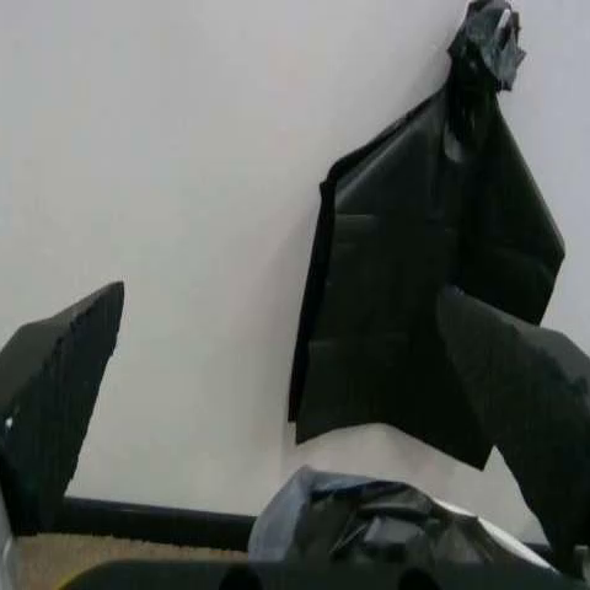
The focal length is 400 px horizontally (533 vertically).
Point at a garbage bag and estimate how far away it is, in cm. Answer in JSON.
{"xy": [435, 205], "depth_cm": 48.0}
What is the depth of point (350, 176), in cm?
46.0
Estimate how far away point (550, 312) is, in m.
0.575
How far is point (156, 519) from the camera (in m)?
0.620
